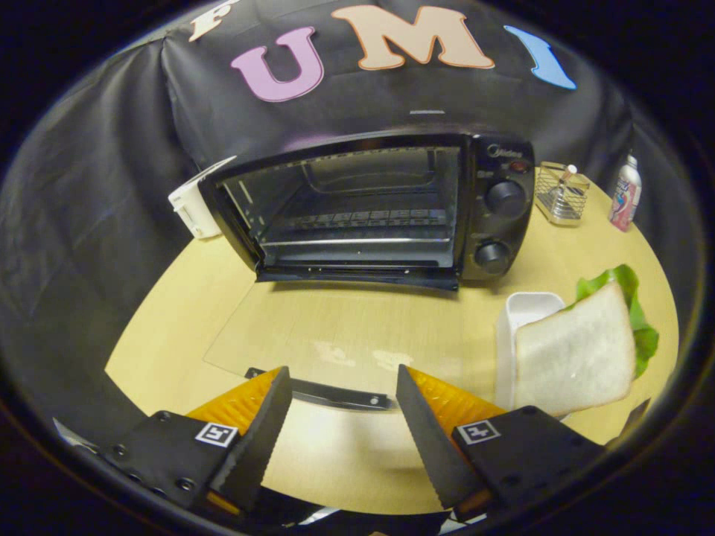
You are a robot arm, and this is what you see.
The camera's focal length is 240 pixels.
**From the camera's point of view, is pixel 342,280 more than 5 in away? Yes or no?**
Yes.

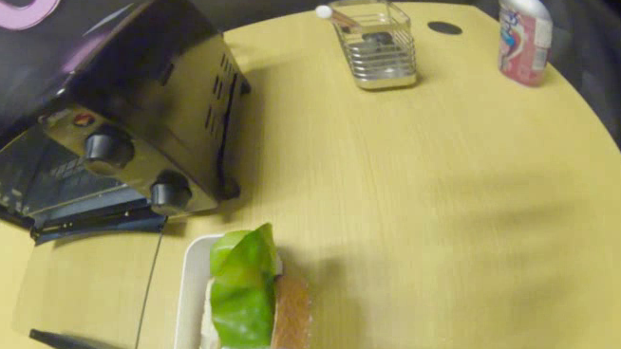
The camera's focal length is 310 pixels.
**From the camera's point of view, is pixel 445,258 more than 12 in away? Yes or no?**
No.

